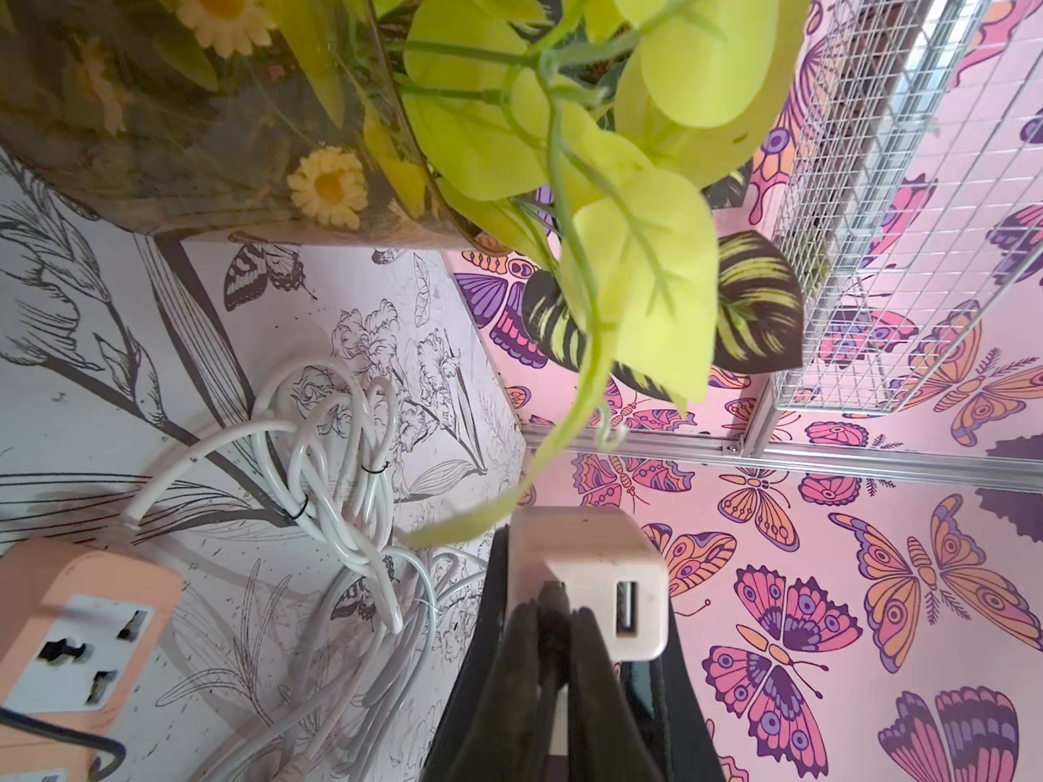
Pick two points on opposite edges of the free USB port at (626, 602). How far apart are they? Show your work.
Physical span ≈ 1.3 cm
Edges: (626, 635), (627, 581)
Span in pixels = √((627 - 626)² + (635 - 581)²) = 54 px
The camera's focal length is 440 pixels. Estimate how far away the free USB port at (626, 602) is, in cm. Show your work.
Depth = focal length × physical span / span in pixels = 440 × 1.3 / 54 = 10.6 cm
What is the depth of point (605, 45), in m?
0.09
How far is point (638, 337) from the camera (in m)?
0.09
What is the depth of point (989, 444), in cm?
64.6
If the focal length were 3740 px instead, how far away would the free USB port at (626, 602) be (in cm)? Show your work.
Depth = focal length × physical span / span in pixels = 3740 × 1.3 / 54 = 90.0 cm
